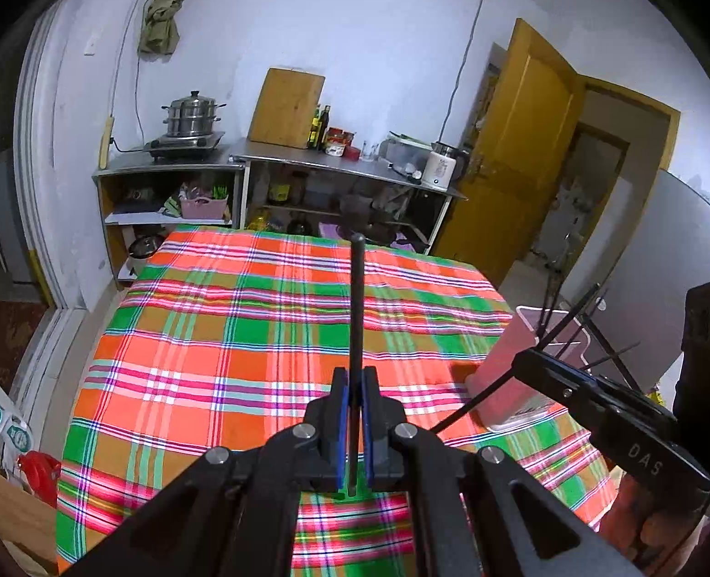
Input: Report the depth value at point x=446, y=303.
A: 0.15 meters B: 0.28 meters C: 0.50 meters
Output: C: 0.50 meters
Input: quick q: point x=545, y=425 under 0.2 meters from the cam?
A: No B: Yes
Output: A: No
Input: depth check: point x=463, y=431 vs point x=326, y=198, which is farther
A: point x=326, y=198 B: point x=463, y=431
Output: A: point x=326, y=198
Input: camera to point x=508, y=152 distance pls
A: 1.34 meters B: 2.75 meters C: 1.92 meters
Output: A: 1.34 meters
Input: How far from the camera would you say point x=271, y=176 is?
A: 1.36 meters B: 0.67 meters C: 2.76 meters D: 0.33 meters
Output: A: 1.36 meters
